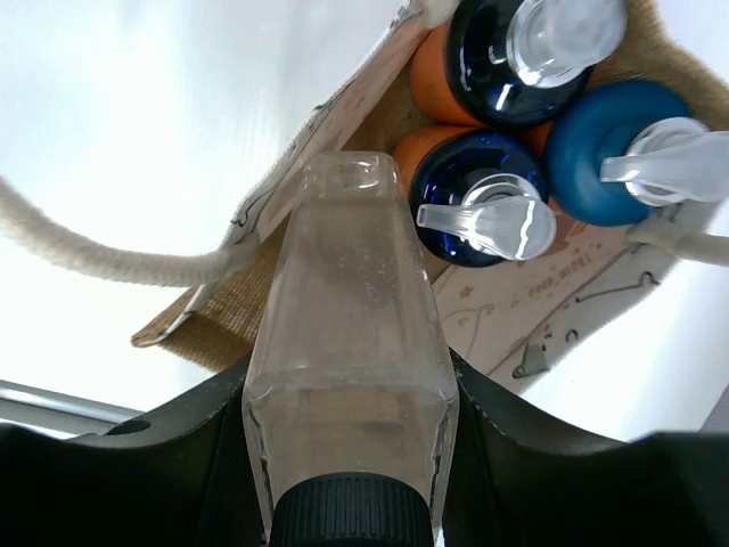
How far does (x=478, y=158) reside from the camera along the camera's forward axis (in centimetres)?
16.4

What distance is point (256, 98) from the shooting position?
0.932 feet

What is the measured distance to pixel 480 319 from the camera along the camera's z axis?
234 mm

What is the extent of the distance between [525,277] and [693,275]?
0.187 meters

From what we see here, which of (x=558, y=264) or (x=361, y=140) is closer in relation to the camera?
(x=558, y=264)

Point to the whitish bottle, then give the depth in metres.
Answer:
(351,342), 0.091 metres

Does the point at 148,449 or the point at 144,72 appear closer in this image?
the point at 148,449

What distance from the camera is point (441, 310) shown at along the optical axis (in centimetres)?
27.3

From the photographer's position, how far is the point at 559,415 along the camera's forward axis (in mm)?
367

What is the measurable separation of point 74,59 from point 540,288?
12.09 inches

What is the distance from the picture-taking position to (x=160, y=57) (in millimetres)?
276

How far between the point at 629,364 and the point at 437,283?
0.180 metres

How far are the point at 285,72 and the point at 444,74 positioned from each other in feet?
0.493

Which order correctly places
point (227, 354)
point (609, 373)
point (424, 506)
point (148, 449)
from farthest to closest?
1. point (609, 373)
2. point (227, 354)
3. point (424, 506)
4. point (148, 449)

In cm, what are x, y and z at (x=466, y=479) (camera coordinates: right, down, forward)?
(2.0, 3.9, 8.5)

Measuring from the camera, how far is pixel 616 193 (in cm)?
16.3

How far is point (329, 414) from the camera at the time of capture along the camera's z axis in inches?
3.29

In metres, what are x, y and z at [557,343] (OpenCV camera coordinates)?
(0.076, 0.026, 0.175)
